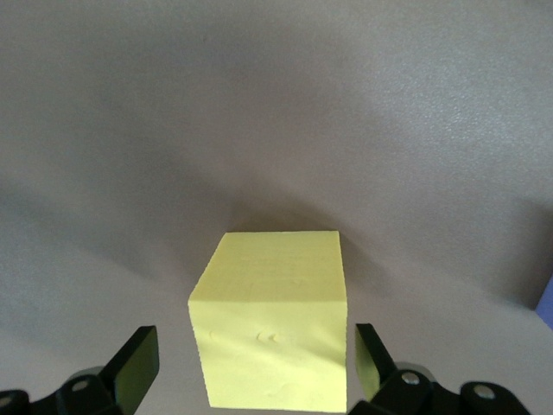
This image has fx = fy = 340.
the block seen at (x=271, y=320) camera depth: 13.2cm
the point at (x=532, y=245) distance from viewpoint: 17.0cm
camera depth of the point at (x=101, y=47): 15.5cm
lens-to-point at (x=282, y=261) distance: 15.4cm
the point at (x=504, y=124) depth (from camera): 15.0cm
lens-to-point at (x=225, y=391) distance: 14.8cm
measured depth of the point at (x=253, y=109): 15.9cm
